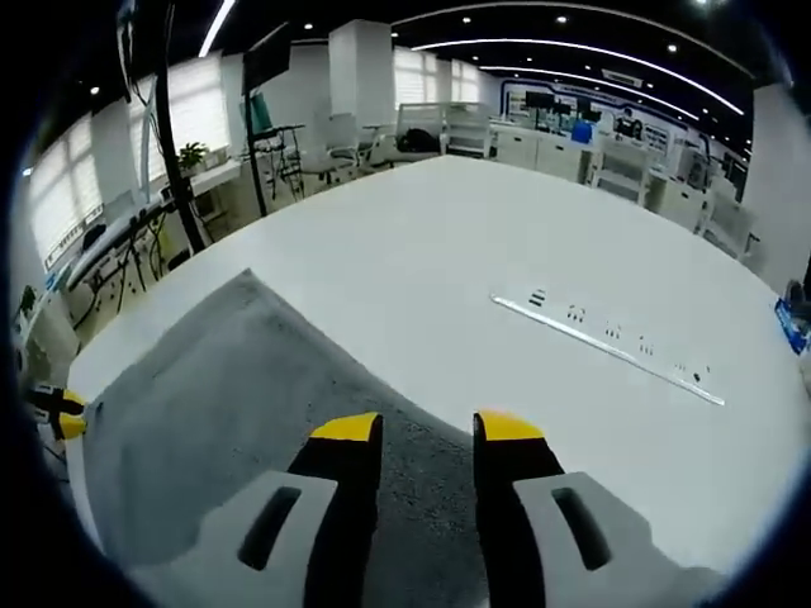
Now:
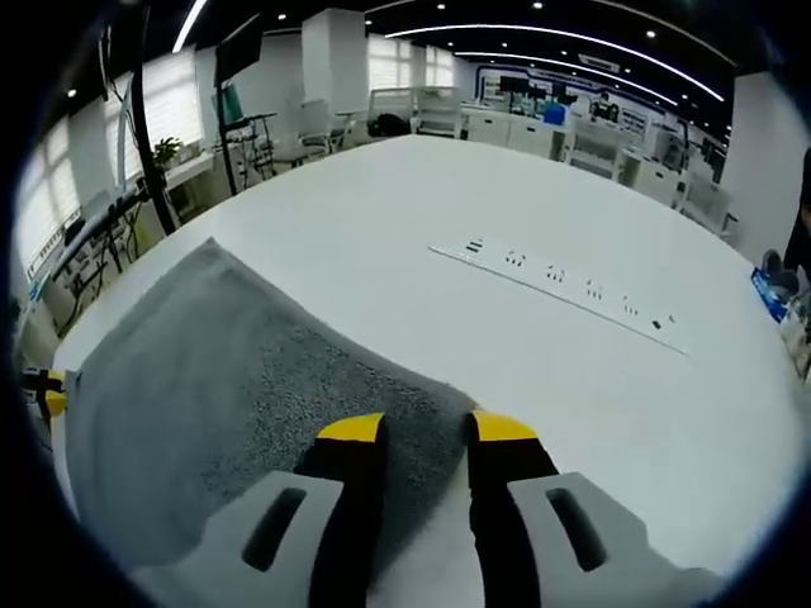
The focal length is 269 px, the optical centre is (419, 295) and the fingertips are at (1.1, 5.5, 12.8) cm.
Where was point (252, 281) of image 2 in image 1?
[291, 319]
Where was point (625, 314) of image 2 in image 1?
[643, 356]
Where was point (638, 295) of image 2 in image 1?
[656, 335]
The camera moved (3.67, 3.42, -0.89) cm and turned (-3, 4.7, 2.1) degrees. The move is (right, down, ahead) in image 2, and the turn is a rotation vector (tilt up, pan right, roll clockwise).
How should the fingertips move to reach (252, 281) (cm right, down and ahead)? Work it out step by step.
Same point in image 1: (291, 319)
Lens distortion: too large to triangulate
Depth by eye ~ 22.0 cm
Right of the camera ~ -15.9 cm
Down from the camera ~ -1.3 cm
Offset = (right, down, depth) - fingertips = (-15.9, -1.3, 22.0) - (1.1, 5.5, 12.8) = (-17.0, -6.8, 9.2) cm
Between the fingers? no
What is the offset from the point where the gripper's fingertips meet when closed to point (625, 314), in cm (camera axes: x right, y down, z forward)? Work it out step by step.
Same point in image 1: (643, 356)
Lens distortion: too large to triangulate
Depth by eye ~ 19.1 cm
Right of the camera ~ 18.7 cm
Down from the camera ~ 1.8 cm
Offset = (right, down, depth) - fingertips = (18.7, 1.8, 19.1) - (1.1, 5.5, 12.8) = (17.6, -3.7, 6.3) cm
Between the fingers? no
